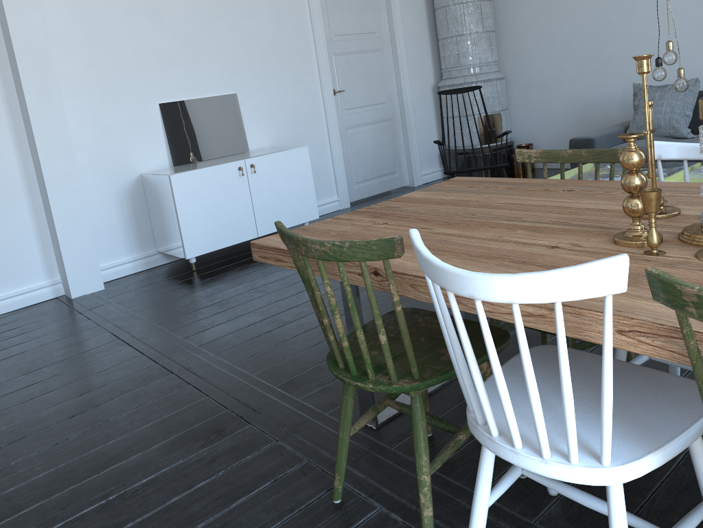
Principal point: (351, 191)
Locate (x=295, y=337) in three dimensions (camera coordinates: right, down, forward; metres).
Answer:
(-0.27, 0.71, 2.95)

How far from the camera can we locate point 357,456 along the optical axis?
1.92 m

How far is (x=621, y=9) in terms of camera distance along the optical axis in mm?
5527

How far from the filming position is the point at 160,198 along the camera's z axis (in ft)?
14.6

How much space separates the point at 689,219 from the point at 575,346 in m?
0.59

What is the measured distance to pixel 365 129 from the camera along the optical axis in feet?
20.2

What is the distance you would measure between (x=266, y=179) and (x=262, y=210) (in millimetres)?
237

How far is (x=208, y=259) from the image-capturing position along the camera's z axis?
472cm

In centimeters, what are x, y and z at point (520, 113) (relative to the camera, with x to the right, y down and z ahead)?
(184, -85, 658)

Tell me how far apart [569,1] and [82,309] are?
16.6 feet

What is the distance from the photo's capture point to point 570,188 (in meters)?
2.01

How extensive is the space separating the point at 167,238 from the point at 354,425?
123 inches

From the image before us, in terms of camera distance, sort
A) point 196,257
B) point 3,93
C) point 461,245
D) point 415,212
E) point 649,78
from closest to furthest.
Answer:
point 461,245, point 415,212, point 3,93, point 196,257, point 649,78

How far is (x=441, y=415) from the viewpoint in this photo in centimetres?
209

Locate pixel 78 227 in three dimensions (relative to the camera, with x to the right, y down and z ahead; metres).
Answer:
(-1.89, 0.25, 4.18)

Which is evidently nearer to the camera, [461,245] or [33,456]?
[461,245]

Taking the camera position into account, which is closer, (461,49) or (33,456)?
(33,456)

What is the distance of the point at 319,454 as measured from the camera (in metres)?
1.96

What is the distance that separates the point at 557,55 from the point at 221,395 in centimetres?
500

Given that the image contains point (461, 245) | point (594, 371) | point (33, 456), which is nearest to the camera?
point (594, 371)

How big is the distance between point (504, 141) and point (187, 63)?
336cm

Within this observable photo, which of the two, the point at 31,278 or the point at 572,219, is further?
the point at 31,278

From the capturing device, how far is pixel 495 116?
20.8 feet
